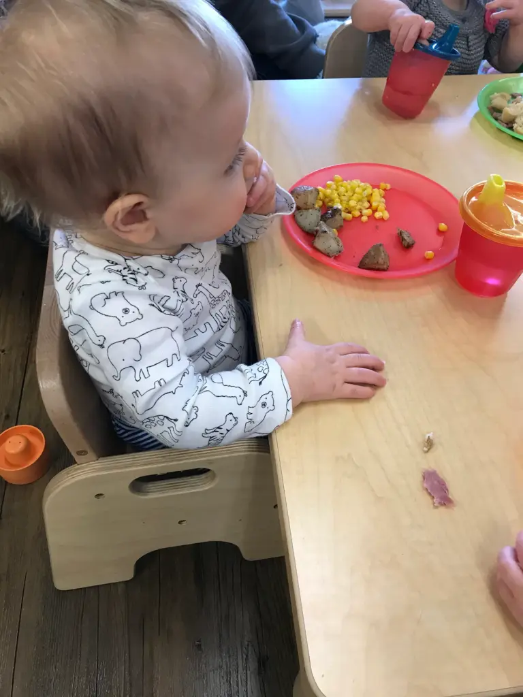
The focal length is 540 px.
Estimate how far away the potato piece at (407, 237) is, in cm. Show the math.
Edges: (399, 228), (411, 248)
Real size ≈ 3.2 cm
Size in the image = √((411 - 399)² + (248 - 228)²) = 23 px
Depth = focal length × real size / size in the image = 540 × 3.2 / 23 = 75.1 cm
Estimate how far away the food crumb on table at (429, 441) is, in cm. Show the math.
Edges: (429, 433), (427, 452)
Real size ≈ 1.9 cm
Size in the image = √((429 - 427)² + (452 - 433)²) = 19 px
Depth = focal length × real size / size in the image = 540 × 1.9 / 19 = 54.0 cm
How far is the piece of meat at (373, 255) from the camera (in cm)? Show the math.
Edges: (358, 264), (389, 264)
Real size ≈ 3.9 cm
Size in the image = 389 - 358 = 31 px
Depth = focal length × real size / size in the image = 540 × 3.9 / 31 = 67.9 cm
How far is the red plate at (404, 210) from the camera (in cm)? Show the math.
Edges: (283, 219), (457, 251)
Real size ≈ 24.8 cm
Size in the image = √((457 - 283)² + (251 - 219)²) = 177 px
Depth = focal length × real size / size in the image = 540 × 24.8 / 177 = 75.7 cm
